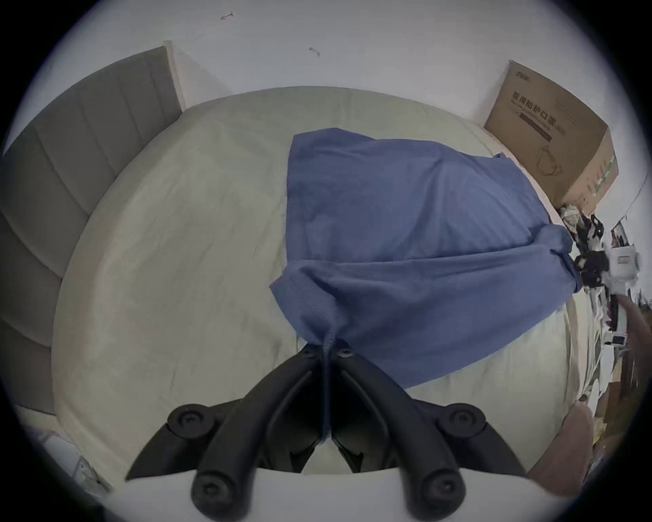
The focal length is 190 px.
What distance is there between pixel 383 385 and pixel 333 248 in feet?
0.461

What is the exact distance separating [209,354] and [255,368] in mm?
45

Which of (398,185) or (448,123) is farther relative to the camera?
(448,123)

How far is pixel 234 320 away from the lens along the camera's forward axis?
6.07 inches

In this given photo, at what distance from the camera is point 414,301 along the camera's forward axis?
0.536 ft

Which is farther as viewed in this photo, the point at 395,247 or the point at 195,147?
the point at 195,147

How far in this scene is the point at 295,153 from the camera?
0.892 feet

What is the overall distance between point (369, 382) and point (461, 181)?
13.98 inches

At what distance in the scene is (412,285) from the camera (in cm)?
17.1

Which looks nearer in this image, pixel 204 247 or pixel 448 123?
pixel 204 247

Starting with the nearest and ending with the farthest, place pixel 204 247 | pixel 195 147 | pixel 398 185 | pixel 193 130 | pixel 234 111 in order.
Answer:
1. pixel 204 247
2. pixel 398 185
3. pixel 195 147
4. pixel 193 130
5. pixel 234 111

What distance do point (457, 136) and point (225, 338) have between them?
0.722 metres

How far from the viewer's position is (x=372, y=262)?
0.180m

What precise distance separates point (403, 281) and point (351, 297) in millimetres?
56

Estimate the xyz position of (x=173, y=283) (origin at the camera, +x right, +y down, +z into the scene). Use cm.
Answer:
(-16.6, 2.3, 16.6)

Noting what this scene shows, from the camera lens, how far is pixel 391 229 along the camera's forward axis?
0.209 metres

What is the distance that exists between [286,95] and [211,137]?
351 mm

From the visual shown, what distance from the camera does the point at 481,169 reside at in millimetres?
298

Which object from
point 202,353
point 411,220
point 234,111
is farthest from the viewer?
point 234,111

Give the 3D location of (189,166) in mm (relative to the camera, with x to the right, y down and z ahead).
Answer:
(-250, -175, 267)

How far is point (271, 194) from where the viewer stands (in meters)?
0.228

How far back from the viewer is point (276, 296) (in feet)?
0.534

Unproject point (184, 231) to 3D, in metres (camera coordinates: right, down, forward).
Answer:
(-0.177, -0.039, 0.198)
